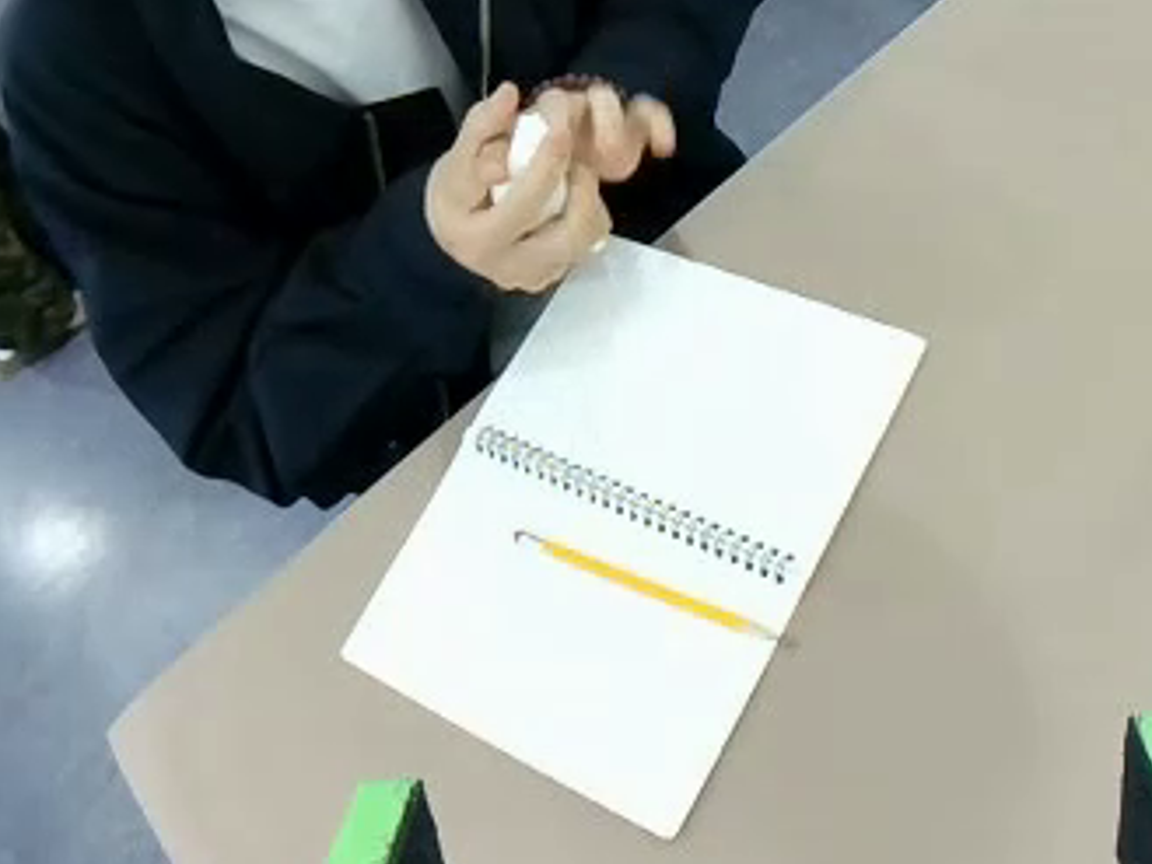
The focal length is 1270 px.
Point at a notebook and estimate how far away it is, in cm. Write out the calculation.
Position in the image: (684, 425)
Opposite edges: (506, 751), (753, 284)
Apparent span = sqrt((753 - 506)**2 + (751 - 284)**2) = 528 px
Actual span ~ 27.7 cm
Distance from the camera = focal length * actual span / apparent span = 1270 * 27.7 / 528 = 66.6 cm
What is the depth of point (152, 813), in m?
0.64
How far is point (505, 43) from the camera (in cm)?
72.6
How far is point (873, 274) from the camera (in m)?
0.67
